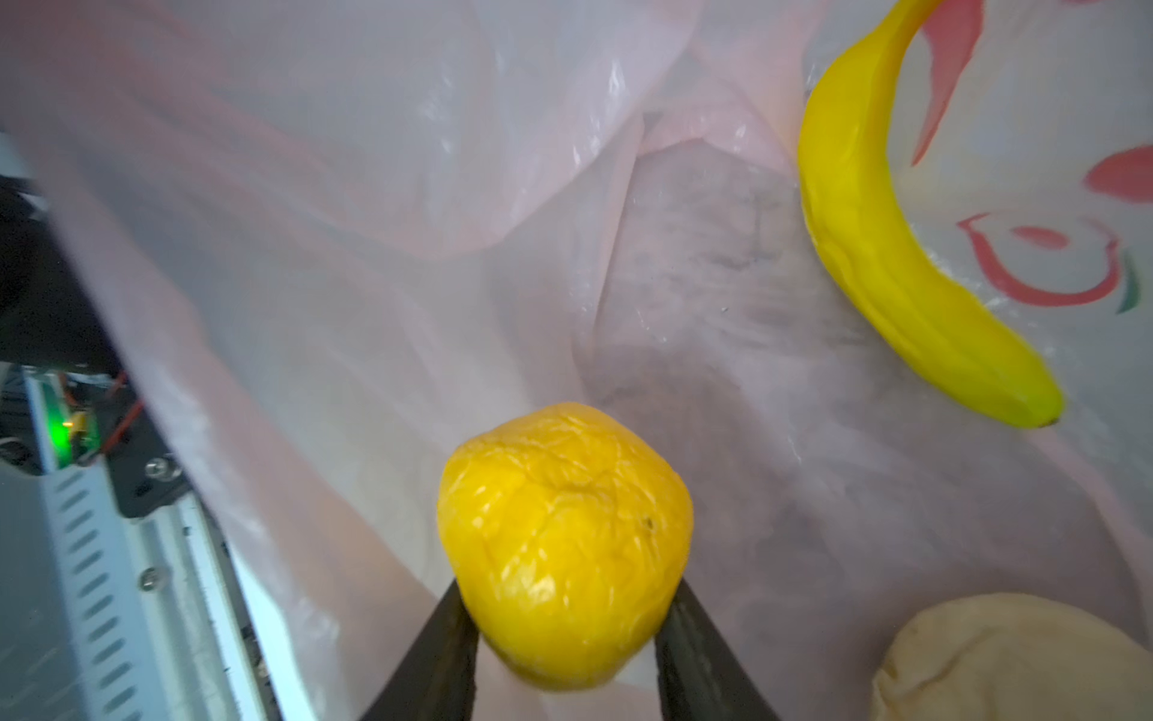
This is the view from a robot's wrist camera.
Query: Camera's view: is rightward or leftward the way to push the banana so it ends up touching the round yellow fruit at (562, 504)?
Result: Leftward.
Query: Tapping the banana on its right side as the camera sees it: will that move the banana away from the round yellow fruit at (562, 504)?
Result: No.
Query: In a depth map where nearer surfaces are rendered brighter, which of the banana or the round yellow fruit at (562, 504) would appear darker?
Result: The banana.
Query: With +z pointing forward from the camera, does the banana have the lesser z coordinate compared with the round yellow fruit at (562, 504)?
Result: No.
